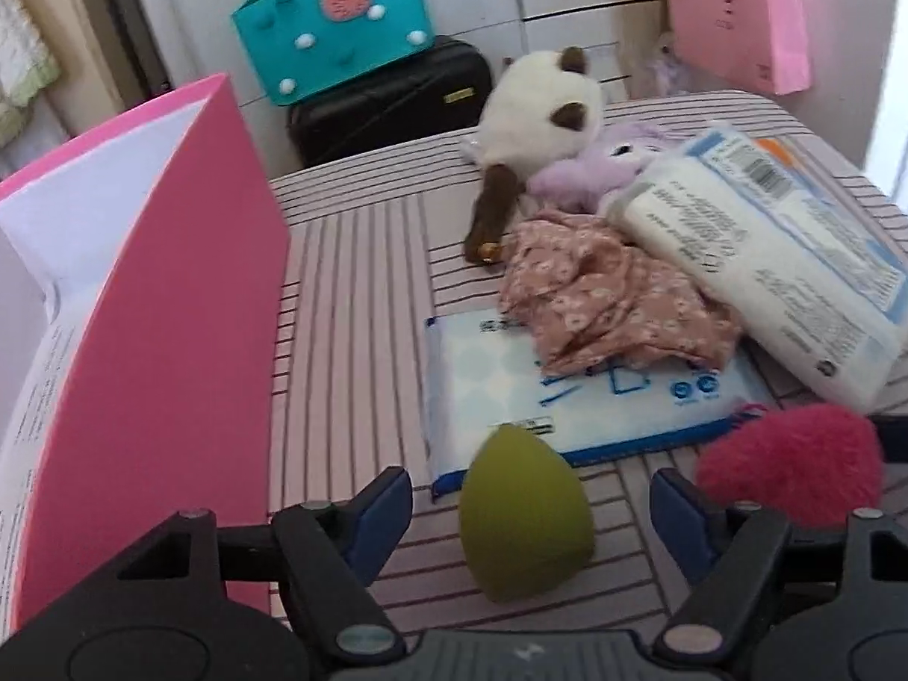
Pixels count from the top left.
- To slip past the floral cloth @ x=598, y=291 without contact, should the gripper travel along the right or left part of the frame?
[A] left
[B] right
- [A]
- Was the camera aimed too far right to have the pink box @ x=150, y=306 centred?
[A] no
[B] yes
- [B]
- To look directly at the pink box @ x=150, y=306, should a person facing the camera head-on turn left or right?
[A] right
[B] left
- [A]
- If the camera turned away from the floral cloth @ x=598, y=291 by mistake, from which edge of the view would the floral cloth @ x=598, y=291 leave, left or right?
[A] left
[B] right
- [B]
